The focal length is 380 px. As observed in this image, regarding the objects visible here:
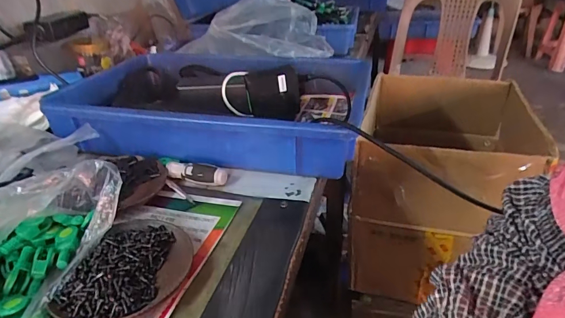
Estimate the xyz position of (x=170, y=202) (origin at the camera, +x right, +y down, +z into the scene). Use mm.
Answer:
(-127, 49, 435)

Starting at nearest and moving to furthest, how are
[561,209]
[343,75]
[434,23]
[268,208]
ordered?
[561,209] < [268,208] < [343,75] < [434,23]

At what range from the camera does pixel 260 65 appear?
72.9 cm

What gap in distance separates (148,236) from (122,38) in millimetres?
749

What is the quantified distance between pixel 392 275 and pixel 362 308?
94 millimetres

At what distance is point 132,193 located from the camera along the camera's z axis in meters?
0.445

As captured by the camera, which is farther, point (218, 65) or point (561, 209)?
point (218, 65)

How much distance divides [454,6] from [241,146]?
120.2 centimetres

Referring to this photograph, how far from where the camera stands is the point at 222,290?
0.306 meters

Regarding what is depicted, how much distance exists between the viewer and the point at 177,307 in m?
0.303

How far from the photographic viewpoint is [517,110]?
95.8 cm

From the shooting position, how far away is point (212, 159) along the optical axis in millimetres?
503

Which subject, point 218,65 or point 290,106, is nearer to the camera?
point 290,106

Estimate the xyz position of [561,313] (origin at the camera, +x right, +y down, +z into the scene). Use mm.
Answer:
(159, 88, 218)

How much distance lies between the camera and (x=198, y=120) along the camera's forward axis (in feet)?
1.497

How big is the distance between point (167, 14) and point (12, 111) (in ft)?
2.875

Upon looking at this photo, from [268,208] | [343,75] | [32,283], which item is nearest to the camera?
[32,283]

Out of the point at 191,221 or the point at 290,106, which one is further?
the point at 290,106

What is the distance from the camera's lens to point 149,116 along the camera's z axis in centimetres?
47.2

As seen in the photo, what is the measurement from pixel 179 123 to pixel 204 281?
21.2 cm

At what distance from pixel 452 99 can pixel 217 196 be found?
0.737 meters

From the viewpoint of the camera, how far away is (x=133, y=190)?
1.476ft

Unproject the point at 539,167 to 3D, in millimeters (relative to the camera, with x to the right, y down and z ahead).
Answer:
(388, 13, 578)
